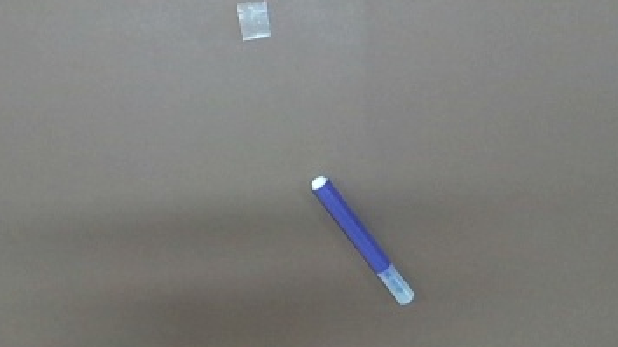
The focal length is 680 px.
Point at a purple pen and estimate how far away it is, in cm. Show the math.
Position in the image: (327, 192)
Edges: (315, 178), (409, 302)
Span in the image = √((409 − 315)² + (302 − 178)²) = 156 px
Actual span ≈ 13.5 cm
Distance = focal length × actual span / span in the image = 680 × 13.5 / 156 = 58.8 cm
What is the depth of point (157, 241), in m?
0.585
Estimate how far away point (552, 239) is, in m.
0.577
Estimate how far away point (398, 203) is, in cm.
57.7
